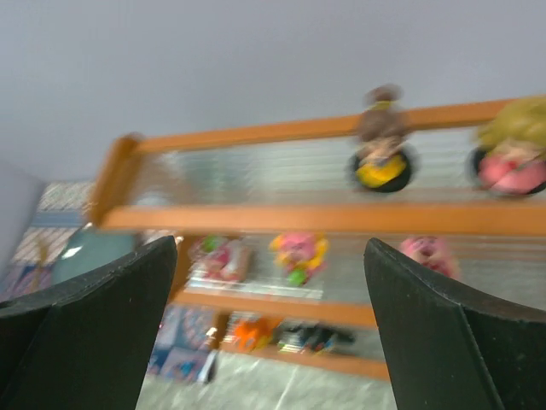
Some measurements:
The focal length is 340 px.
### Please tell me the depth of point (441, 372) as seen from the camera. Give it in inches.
Roughly 3.0 inches

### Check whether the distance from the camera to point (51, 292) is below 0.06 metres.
No

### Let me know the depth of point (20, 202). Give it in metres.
Roughly 0.836 metres

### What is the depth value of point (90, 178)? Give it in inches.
Roughly 33.2 inches

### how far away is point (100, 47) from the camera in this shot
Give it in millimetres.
Roughly 469 millimetres

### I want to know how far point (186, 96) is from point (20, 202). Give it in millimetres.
Roughly 606 millimetres

